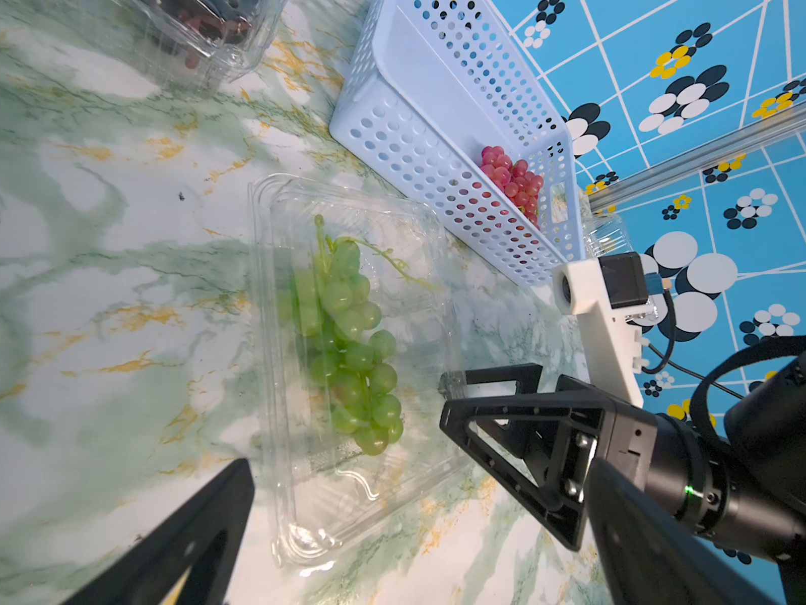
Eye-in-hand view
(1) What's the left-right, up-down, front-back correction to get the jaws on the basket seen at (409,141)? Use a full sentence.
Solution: The three-part move needed to put the fingertips on the basket seen at (409,141) is 0.2 centimetres left, 6.1 centimetres up and 23.0 centimetres forward.
